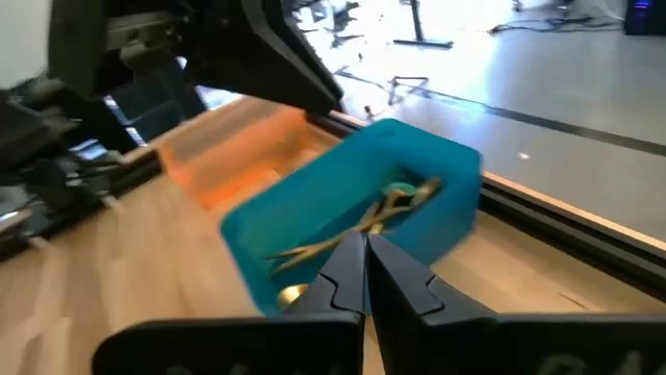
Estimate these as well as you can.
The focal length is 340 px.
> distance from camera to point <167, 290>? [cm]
About 33.3 centimetres
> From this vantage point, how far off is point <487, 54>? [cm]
About 249.9 centimetres
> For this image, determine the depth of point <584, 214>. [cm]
About 23.5 centimetres
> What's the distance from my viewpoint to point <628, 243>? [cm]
About 20.7 centimetres
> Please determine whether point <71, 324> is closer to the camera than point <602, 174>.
Yes
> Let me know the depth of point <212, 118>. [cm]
About 48.5 centimetres
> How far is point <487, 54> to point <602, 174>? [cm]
About 148.8 centimetres
